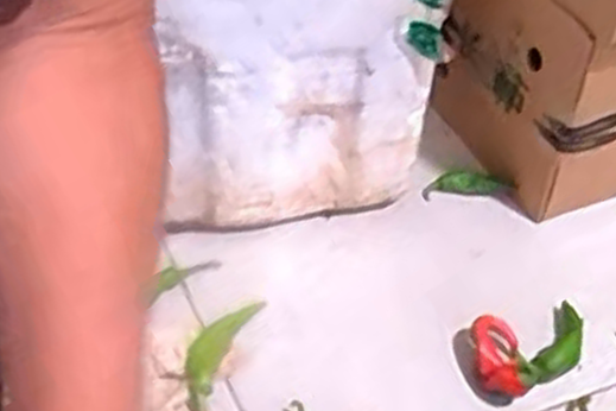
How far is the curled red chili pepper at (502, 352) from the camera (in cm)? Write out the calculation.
Opposite edges: (487, 314), (506, 401)
Physical span: about 6.2 cm
Apparent span = sqrt((506 - 487)^2 + (401 - 314)^2) = 89 px
Focal length: about 940 px
Depth = focal length * physical span / apparent span = 940 * 6.2 / 89 = 65.5 cm
